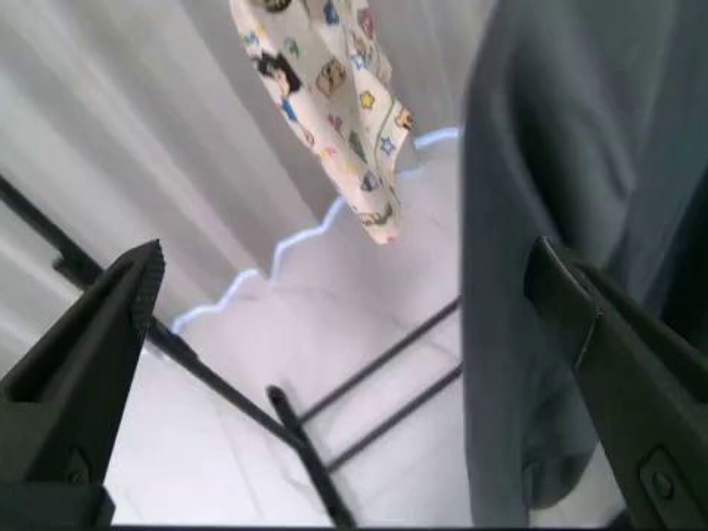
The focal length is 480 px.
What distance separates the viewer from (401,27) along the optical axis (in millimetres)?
1295

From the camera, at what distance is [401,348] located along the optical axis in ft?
3.760

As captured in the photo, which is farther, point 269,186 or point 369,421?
point 269,186

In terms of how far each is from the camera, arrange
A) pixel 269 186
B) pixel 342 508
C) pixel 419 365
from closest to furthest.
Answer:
1. pixel 342 508
2. pixel 419 365
3. pixel 269 186

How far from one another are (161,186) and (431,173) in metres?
0.794

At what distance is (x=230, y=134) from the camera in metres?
1.220

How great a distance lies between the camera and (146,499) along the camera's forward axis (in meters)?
1.103

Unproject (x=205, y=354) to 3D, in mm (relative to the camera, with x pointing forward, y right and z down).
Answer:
(1330, -425, 258)

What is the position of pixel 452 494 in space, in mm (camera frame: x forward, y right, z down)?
(916, 184, 436)

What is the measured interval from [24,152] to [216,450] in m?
0.820

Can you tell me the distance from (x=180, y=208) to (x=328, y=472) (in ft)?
2.508

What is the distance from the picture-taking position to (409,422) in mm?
1030

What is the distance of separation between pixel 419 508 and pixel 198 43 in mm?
1095

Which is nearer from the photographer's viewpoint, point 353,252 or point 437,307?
point 437,307

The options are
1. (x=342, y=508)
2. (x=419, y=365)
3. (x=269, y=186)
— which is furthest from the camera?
(x=269, y=186)

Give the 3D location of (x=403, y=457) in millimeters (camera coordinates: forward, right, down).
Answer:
(987, 100, 397)

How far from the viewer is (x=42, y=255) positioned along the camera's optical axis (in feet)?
3.603

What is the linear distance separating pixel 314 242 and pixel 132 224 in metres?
0.535

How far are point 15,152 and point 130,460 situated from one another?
808 mm

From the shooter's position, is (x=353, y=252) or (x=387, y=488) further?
(x=353, y=252)

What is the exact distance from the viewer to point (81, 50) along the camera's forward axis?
0.948 metres

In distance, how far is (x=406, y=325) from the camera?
1184 millimetres

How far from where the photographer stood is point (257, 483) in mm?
1047
